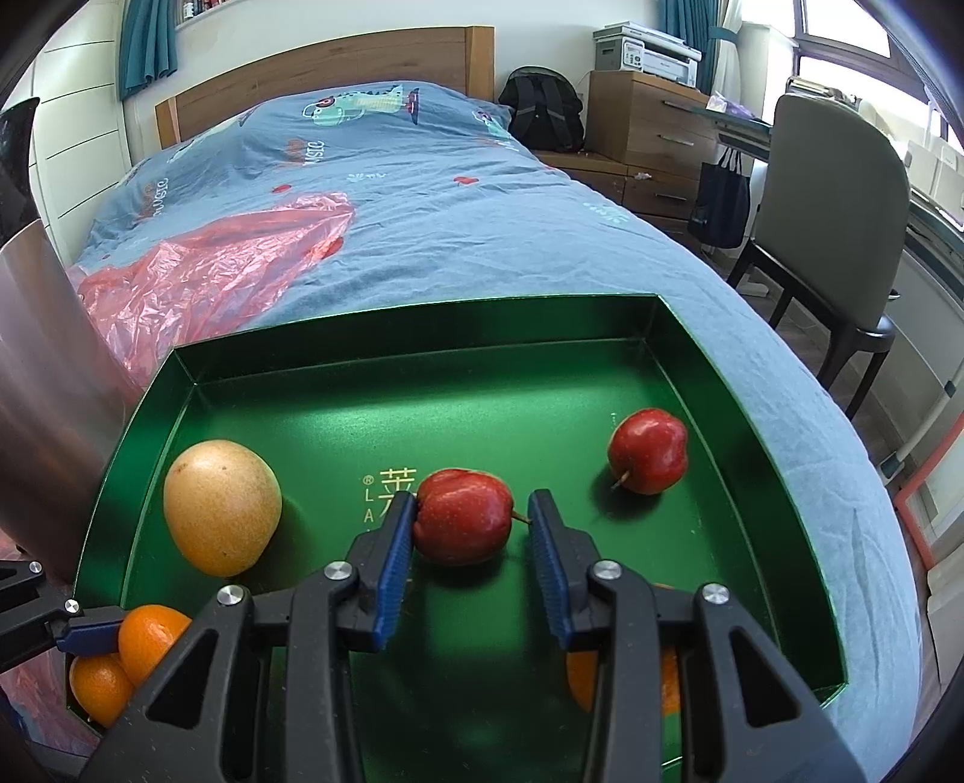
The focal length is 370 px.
where is the green tray seen at (x=421, y=361) relative to the red apple seen at (x=462, y=514) in camera left/right, up/down, forward/back terms?
24 millimeters to the left, 55 millimeters up, 91 millimeters forward.
Depth from the camera, the blue cover seen at (x=421, y=199) as reference: is the green tray seen at (x=421, y=361) farther or closer?
Closer.
Using the big yellow fruit seen at (x=222, y=506) as the baseline, is the green tray seen at (x=421, y=361) farther from the camera or closer to it?
Farther.
Is the width of the red apple under 70 millimeters? Answer yes or no.
Yes.
The red apple seen at (x=462, y=514) needs to end up where the crumpled red plastic bag seen at (x=204, y=271) is; how far left/right, up/down and forward/back should it go by the camera's axes?
275 millimeters to the left, 171 millimeters up, 192 millimeters forward.
Keeping the big yellow fruit seen at (x=222, y=506) where it is, which way must the red apple be moved to reach it, right or left?
Left.
Going by the photo, to move the crumpled red plastic bag seen at (x=204, y=271) to where the blue cover seen at (x=421, y=199) is, would you go right or left?
Right.
If the blue cover seen at (x=421, y=199) is your reference, is the red apple up or down in this image?
Down.
